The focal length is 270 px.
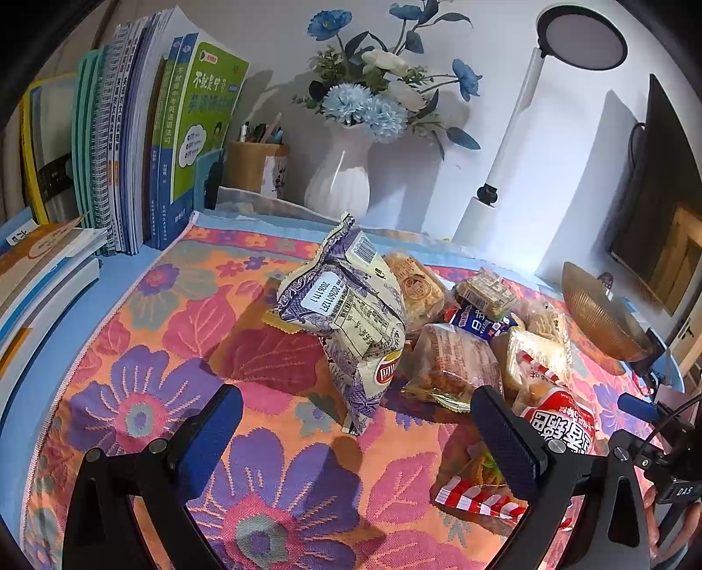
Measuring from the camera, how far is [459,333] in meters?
0.21

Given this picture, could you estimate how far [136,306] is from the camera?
0.581 feet

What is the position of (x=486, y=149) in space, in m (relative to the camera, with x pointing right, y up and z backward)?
(0.238, 0.283, -0.378)

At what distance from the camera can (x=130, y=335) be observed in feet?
0.51

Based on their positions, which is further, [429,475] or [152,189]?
[152,189]

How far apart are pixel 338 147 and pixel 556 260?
22.44 inches

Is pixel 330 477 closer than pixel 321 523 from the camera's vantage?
No

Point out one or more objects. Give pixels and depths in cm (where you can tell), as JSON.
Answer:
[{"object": "purple chip bag", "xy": [351, 320], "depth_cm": 13.1}, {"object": "white vase", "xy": [338, 180], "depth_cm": 33.0}, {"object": "pen cup", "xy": [255, 167], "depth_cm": 31.2}, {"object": "clear-wrapped cake", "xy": [456, 364]}]

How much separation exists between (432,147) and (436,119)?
53 mm

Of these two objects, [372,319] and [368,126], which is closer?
[372,319]

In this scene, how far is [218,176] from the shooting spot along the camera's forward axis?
341mm

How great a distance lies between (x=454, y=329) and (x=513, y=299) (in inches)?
3.40

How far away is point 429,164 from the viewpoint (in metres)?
0.40

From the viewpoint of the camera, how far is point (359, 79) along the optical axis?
262 mm

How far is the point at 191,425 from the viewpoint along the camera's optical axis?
72mm

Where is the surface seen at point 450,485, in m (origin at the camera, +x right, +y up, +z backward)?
(0.059, -0.107, -0.130)

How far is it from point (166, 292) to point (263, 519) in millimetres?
199

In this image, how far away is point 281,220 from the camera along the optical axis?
344 millimetres
